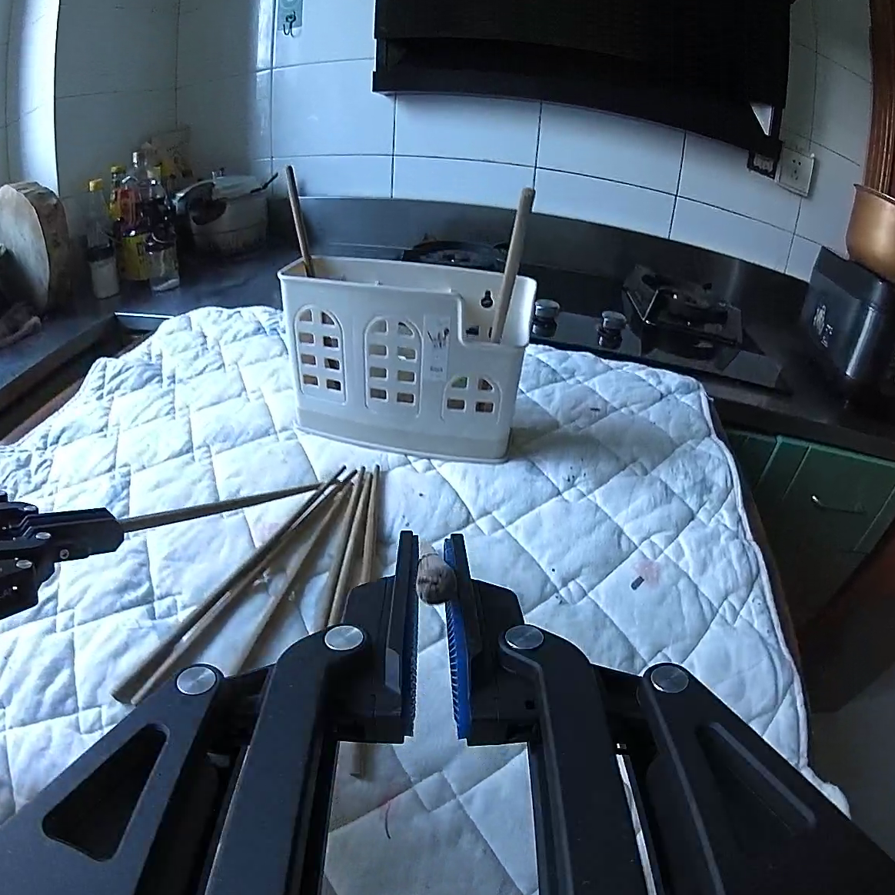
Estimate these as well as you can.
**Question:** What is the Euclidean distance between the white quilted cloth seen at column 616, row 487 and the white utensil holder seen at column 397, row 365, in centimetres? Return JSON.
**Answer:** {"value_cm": 20.4}

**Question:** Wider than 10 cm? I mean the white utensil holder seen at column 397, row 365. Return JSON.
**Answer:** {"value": true}

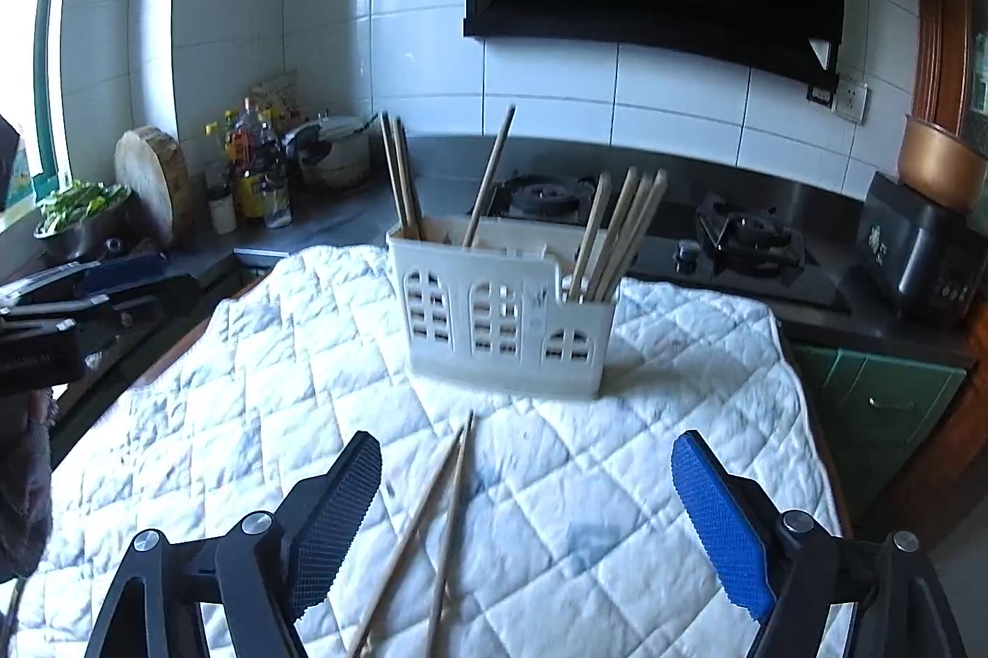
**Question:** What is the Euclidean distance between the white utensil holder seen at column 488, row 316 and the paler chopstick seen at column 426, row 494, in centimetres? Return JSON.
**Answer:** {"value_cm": 15.1}

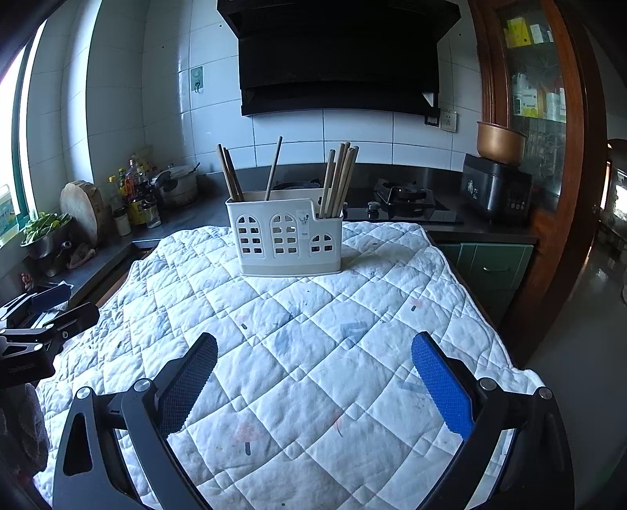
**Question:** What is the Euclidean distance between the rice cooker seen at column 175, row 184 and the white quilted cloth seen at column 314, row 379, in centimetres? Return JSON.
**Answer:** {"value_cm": 100.3}

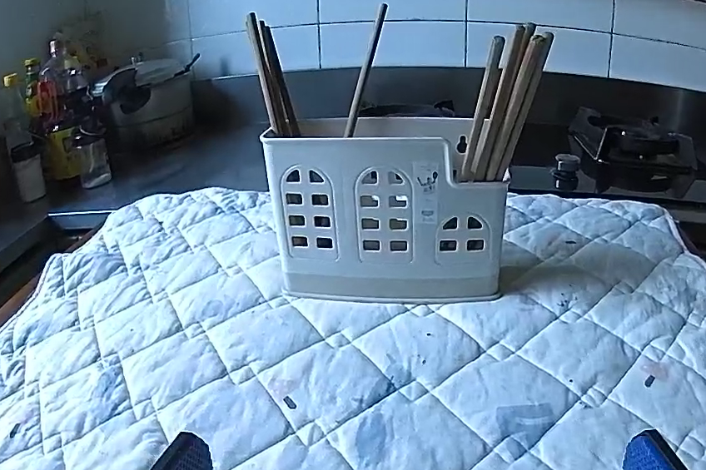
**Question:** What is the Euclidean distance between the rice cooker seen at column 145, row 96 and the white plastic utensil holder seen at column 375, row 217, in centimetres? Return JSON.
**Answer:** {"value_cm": 79.9}

